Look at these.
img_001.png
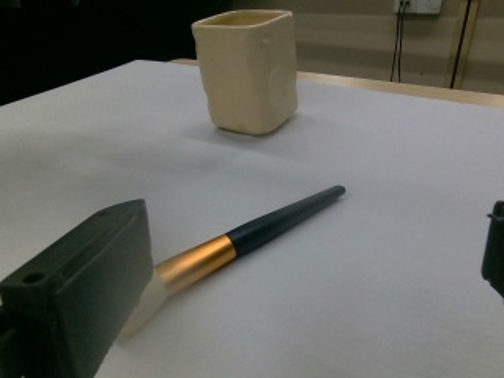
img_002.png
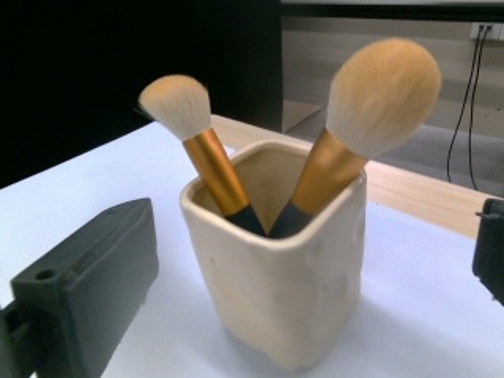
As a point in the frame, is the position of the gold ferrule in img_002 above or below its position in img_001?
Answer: above
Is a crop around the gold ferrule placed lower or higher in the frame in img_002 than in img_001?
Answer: higher
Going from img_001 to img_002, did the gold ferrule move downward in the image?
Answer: no
